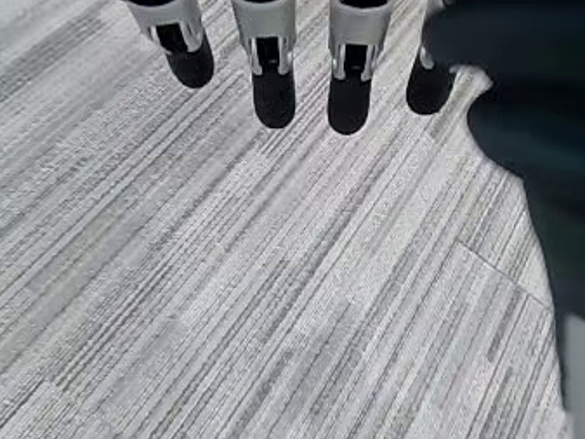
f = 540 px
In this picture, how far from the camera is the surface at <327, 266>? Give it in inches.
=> 24.9 inches
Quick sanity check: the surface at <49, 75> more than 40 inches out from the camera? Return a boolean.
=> false
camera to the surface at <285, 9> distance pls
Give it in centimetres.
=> 11.9 centimetres
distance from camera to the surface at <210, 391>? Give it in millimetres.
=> 546 millimetres
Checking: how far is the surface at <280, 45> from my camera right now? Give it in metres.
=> 0.143 metres
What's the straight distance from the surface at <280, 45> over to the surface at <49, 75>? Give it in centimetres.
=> 55.3 centimetres
